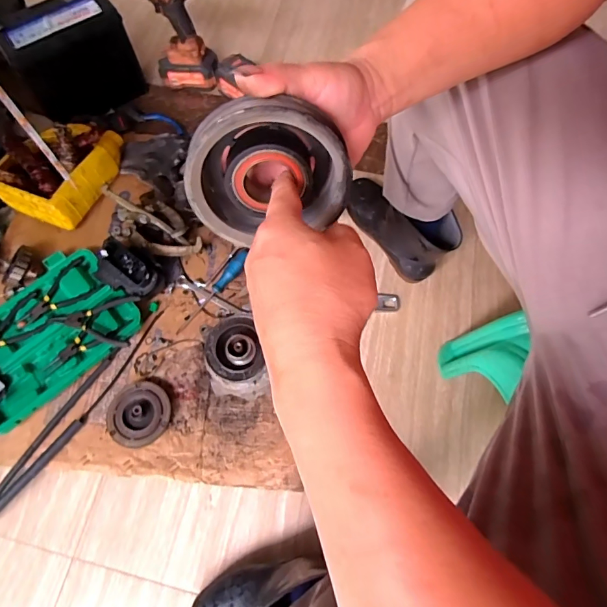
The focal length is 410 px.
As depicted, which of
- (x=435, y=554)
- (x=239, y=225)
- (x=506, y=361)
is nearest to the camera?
(x=435, y=554)

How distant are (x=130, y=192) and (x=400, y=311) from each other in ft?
2.006

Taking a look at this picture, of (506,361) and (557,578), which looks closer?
(557,578)

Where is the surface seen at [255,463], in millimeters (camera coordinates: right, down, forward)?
(-80, 258, 681)

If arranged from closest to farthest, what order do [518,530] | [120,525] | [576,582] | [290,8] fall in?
[576,582] → [518,530] → [120,525] → [290,8]

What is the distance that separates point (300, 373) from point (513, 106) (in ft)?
1.130

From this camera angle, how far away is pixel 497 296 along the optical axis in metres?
0.783

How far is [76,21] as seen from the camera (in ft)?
2.557

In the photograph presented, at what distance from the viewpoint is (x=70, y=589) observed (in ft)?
2.104

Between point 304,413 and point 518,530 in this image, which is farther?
point 518,530

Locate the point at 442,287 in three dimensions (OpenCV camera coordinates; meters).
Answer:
(0.266, -0.034, 0.795)

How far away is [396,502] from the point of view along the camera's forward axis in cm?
16.1

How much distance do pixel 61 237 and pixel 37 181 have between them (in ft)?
0.375

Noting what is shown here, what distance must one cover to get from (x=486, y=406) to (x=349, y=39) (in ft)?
3.138

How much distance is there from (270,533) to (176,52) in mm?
987

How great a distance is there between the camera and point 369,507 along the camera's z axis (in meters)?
0.164

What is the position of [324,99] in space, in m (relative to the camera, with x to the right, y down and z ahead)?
(0.014, -0.139, 0.269)

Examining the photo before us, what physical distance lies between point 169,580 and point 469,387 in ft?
1.871

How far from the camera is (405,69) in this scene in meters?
0.299

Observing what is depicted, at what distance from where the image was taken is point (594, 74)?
0.357 m

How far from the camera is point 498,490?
0.296 meters

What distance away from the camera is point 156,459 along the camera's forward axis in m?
0.682

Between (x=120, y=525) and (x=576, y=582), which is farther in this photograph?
(x=120, y=525)
